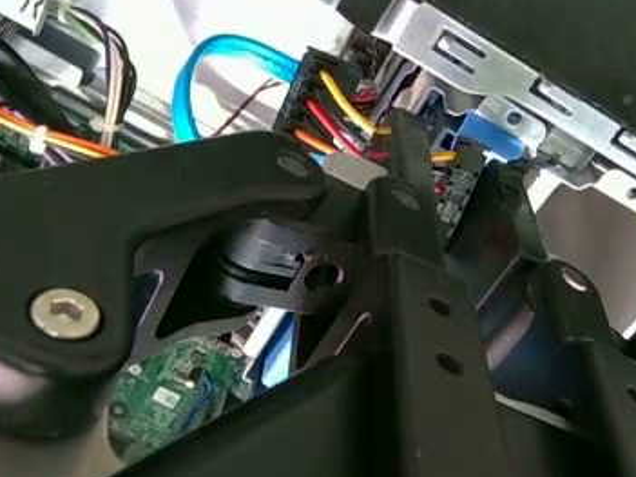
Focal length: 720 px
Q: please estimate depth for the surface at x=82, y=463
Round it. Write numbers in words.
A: seven centimetres
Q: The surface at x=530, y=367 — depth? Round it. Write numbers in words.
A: eleven centimetres
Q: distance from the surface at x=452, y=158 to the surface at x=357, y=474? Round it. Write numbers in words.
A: eleven centimetres
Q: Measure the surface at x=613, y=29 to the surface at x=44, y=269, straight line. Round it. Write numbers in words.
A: eleven centimetres
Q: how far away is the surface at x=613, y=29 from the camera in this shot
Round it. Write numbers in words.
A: fourteen centimetres
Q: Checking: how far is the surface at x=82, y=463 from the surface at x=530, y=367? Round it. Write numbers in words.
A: seven centimetres
